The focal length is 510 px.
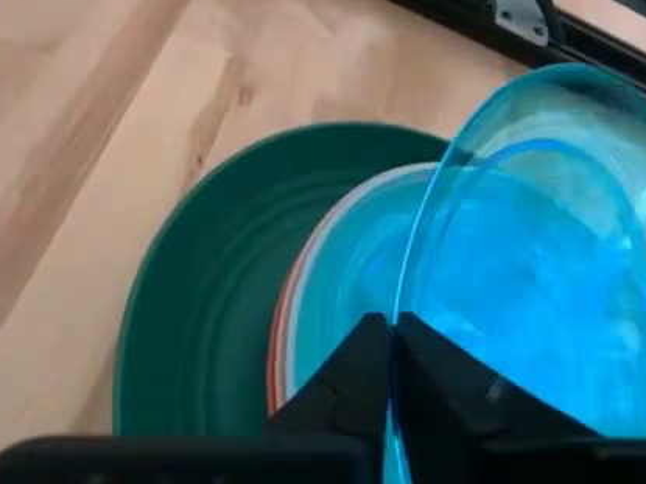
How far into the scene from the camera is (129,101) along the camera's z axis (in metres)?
0.262

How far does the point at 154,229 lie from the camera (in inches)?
9.17

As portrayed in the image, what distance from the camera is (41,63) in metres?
0.256

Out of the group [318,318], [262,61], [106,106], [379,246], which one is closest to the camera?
[318,318]

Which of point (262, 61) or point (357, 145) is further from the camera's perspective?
point (262, 61)

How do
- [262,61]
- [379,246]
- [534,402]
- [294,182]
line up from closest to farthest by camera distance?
[534,402] < [379,246] < [294,182] < [262,61]

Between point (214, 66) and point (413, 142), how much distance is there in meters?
0.126

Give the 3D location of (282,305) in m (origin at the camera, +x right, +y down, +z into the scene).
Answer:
(-0.013, 0.022, 0.170)

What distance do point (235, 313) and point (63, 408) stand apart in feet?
0.235

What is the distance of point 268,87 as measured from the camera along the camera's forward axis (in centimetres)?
29.8

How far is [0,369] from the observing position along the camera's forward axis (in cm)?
18.7

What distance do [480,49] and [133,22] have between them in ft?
0.828

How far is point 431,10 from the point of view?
37.8cm

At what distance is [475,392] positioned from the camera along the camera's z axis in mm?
68

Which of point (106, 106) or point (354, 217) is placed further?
point (106, 106)

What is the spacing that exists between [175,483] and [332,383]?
0.125 feet

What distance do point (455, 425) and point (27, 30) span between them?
292mm

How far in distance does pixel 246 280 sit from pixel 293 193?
46 millimetres

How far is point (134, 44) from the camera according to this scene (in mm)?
281

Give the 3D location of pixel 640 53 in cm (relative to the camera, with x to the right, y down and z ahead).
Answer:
(28.1, -16.6, 43.5)

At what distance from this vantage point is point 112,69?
10.56 inches

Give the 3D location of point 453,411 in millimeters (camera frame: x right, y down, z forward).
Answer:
(17, 22, 65)

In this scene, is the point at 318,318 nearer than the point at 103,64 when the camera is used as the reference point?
Yes
